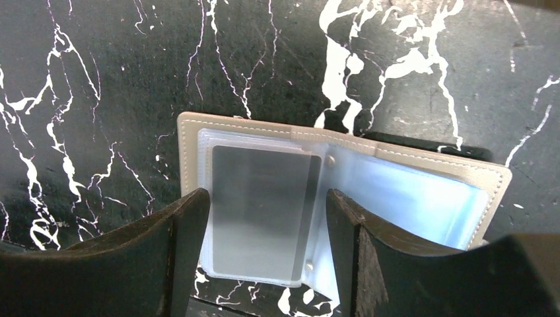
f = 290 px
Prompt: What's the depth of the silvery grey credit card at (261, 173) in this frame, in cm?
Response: 15.7 cm.

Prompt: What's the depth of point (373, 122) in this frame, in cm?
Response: 13.8 cm.

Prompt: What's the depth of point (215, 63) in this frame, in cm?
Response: 14.2 cm.

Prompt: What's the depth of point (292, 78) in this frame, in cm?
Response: 13.8 cm.

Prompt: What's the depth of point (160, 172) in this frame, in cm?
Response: 17.7 cm.

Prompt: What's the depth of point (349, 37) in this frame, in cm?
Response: 12.6 cm.

